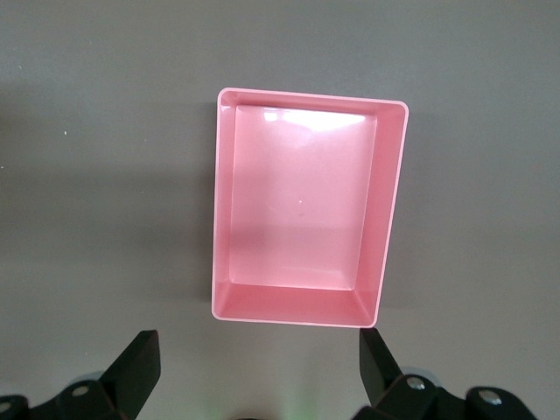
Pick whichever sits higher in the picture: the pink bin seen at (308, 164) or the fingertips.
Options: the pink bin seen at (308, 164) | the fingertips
the pink bin seen at (308, 164)
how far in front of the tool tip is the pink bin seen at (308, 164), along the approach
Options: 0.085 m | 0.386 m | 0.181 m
0.386 m
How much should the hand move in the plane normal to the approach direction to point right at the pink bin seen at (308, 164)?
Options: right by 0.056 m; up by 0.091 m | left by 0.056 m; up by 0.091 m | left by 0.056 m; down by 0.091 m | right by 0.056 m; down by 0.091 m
right by 0.056 m; up by 0.091 m
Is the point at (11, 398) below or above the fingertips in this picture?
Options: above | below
below
